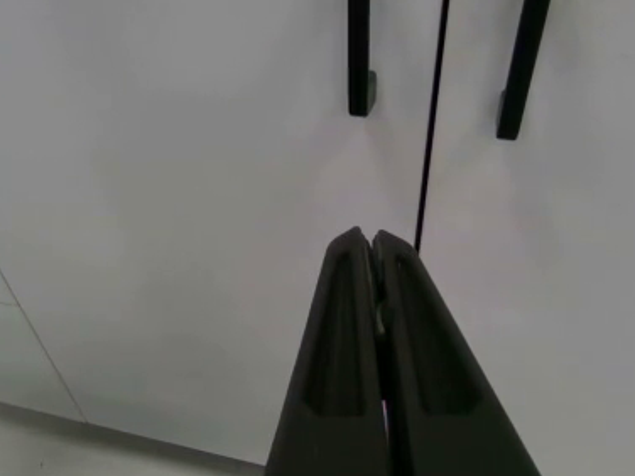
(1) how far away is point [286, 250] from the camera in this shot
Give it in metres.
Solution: Roughly 0.405 m.
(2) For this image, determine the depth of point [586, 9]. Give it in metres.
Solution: Point [586, 9] sits about 0.255 m away.
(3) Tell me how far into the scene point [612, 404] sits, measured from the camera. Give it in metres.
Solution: 0.412 m.
